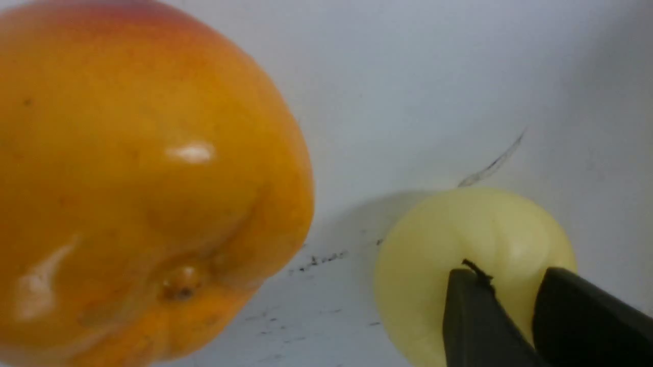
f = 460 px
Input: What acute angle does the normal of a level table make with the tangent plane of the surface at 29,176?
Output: 75 deg
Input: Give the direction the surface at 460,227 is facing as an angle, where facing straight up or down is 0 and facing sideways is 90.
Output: 46 deg
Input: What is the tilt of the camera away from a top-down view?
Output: 6 deg
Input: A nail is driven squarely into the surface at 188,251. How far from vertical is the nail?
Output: 56 deg
